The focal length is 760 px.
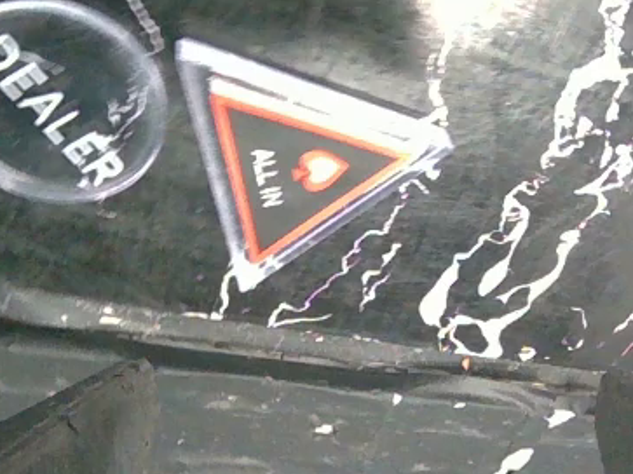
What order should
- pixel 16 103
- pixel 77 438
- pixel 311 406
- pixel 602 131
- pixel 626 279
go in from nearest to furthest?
pixel 77 438
pixel 16 103
pixel 602 131
pixel 626 279
pixel 311 406

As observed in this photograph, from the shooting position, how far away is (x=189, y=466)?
0.935ft

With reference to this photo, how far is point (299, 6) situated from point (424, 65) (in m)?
0.035

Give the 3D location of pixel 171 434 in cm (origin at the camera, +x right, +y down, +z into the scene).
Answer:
(-5.2, 7.2, 27.4)

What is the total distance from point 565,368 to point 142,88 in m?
0.181

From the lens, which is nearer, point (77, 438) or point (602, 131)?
point (77, 438)

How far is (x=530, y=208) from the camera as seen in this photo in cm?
22.3

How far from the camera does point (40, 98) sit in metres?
0.184

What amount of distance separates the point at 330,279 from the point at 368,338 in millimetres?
31

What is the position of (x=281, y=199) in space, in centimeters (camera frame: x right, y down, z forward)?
(-0.9, -1.0, 21.0)

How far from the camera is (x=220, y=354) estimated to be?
249mm

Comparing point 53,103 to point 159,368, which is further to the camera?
point 159,368

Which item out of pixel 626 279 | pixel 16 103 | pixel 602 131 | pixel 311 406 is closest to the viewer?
pixel 16 103

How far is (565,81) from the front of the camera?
0.649ft

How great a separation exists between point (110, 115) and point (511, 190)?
0.365 feet

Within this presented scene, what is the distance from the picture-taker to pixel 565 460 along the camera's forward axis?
1.037ft

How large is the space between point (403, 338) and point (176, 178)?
0.095 meters

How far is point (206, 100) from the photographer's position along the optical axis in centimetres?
19.0

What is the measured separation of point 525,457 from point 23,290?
21.0 cm

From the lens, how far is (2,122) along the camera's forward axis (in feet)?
0.613

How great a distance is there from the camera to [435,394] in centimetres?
27.9

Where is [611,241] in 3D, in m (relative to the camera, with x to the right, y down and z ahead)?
(0.095, 0.001, 0.235)

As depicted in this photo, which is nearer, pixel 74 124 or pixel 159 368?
pixel 74 124
